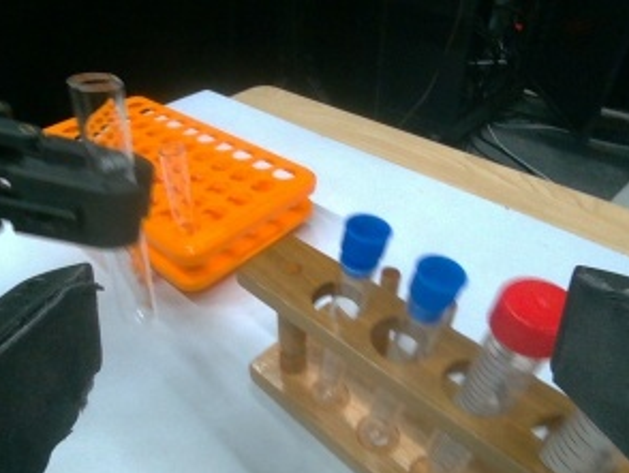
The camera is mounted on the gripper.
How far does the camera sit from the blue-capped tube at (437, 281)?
about 14.3 cm
